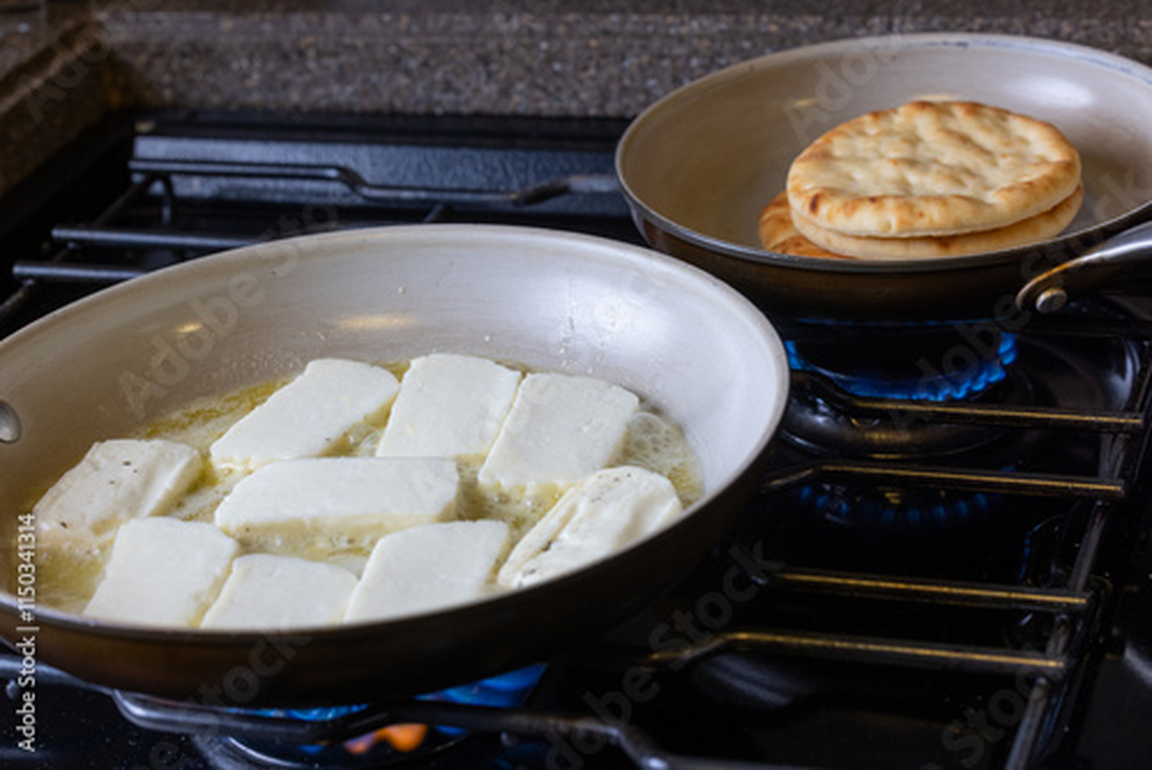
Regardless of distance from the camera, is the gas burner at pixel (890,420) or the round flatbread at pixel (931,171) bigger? The round flatbread.
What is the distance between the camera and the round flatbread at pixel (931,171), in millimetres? Around 956 mm.
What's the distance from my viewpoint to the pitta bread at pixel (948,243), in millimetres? Around 912 mm.
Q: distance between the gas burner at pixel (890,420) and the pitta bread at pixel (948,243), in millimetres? Around 86 mm.
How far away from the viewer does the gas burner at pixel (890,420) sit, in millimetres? Around 928 mm.
